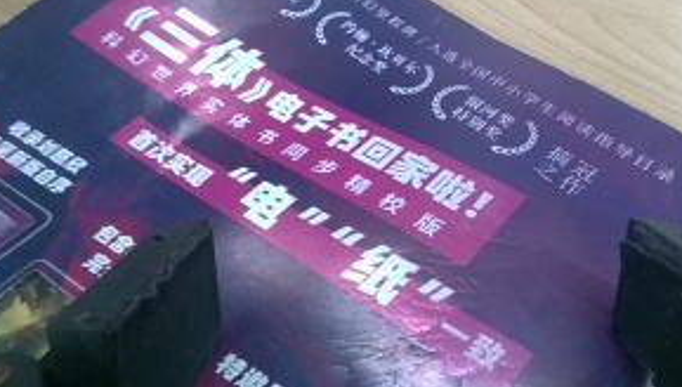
pixel (437, 102) camera distance (centimetres):
13.4
pixel (274, 296) camera range (centimetres):
10.8
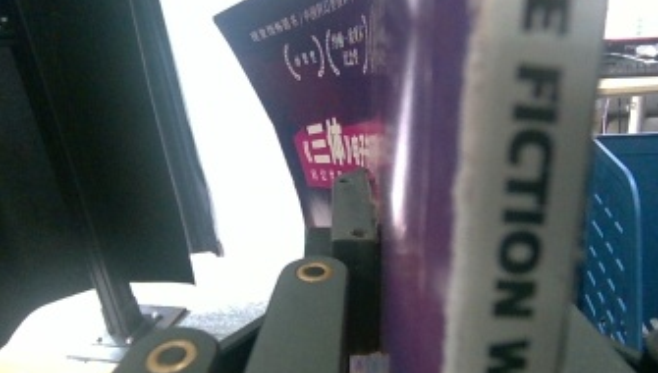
pixel (85, 0) camera distance (centimetres):
127.7
pixel (281, 236) camera range (centimetres):
199.1
